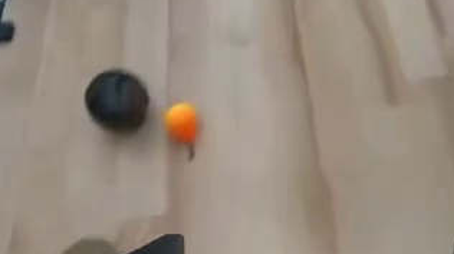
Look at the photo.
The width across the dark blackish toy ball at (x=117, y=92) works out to 5.4cm.
